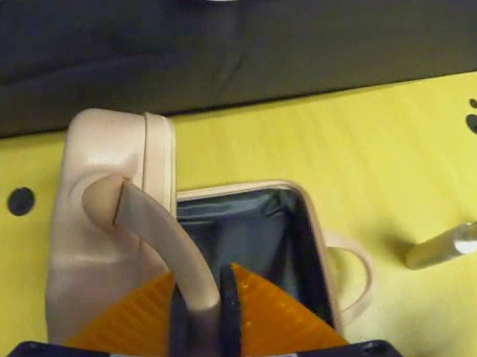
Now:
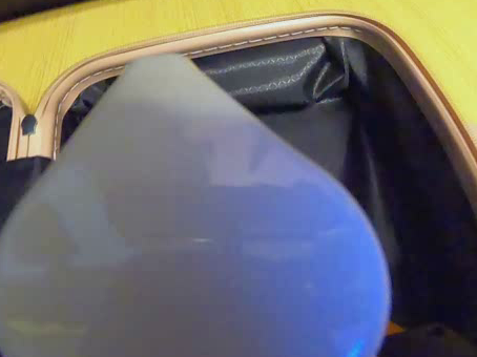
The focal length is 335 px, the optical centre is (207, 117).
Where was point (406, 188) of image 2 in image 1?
[304, 264]
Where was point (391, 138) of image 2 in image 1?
[300, 238]
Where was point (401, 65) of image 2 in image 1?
[308, 205]
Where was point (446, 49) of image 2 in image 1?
[367, 165]
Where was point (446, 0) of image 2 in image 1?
[383, 116]
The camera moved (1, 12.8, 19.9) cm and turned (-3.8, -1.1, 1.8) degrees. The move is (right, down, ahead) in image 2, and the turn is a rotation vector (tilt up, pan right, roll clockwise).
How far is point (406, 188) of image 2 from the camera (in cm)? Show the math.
In image 1: (304, 264)
Lens distortion: too large to triangulate
Depth by eye ~ 18.0 cm
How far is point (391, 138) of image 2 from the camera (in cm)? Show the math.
In image 1: (300, 238)
Lens distortion: too large to triangulate
Depth by eye ~ 19.5 cm
